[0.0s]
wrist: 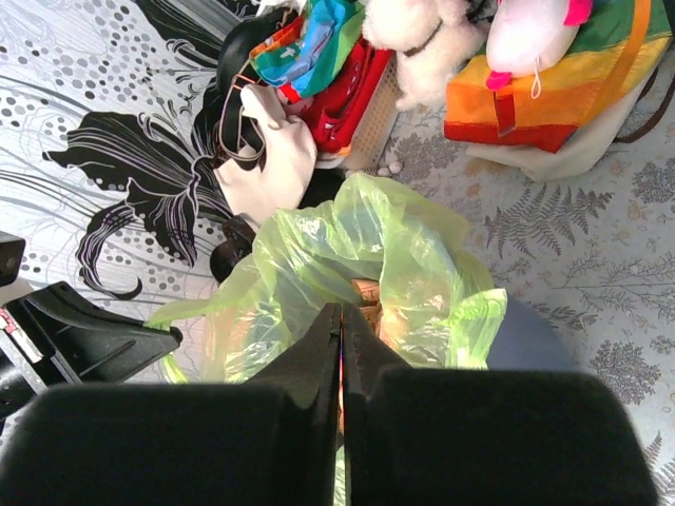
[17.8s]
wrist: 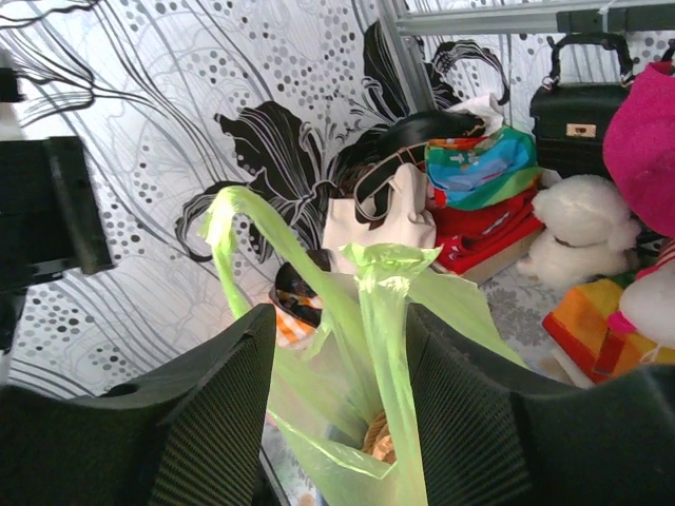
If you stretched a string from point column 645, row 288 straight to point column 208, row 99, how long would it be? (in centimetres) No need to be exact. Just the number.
76
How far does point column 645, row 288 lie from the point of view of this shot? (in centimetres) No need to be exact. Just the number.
57
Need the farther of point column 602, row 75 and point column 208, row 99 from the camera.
point column 208, row 99
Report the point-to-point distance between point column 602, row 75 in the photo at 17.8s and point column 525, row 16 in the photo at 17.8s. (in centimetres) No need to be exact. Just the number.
15
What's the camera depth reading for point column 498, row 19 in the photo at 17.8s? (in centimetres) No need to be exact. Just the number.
65
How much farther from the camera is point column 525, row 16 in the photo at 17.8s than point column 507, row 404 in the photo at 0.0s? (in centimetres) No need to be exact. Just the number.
57
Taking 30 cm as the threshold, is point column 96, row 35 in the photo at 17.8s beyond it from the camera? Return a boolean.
true
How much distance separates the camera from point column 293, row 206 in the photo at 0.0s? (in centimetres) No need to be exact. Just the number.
78
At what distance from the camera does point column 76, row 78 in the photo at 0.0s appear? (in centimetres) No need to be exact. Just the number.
73
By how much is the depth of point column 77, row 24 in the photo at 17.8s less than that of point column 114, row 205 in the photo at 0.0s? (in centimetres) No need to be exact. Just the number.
19
